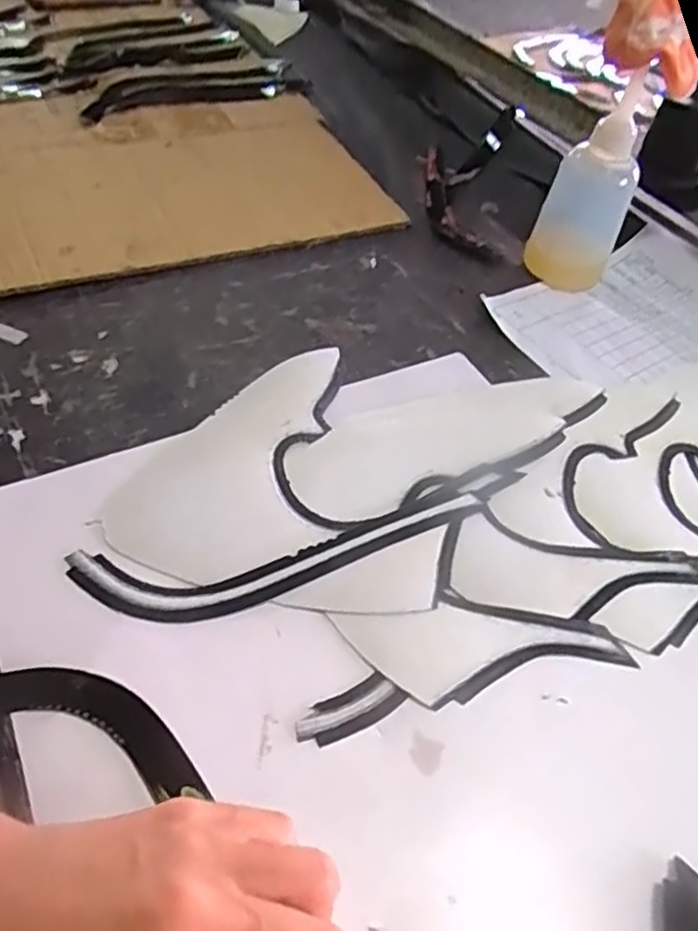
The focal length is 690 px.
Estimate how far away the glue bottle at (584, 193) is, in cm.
51.4
